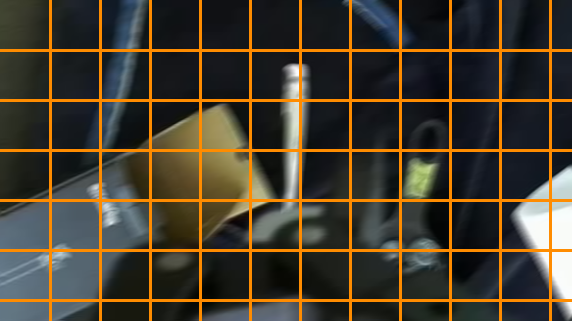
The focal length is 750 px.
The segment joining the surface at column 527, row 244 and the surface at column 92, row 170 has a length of 309 mm.
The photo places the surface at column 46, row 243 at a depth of 583 mm.
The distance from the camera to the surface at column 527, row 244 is 528 mm.
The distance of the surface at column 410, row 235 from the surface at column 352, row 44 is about 161 mm.
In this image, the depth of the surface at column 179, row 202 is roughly 587 mm.
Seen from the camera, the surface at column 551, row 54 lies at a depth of 541 mm.
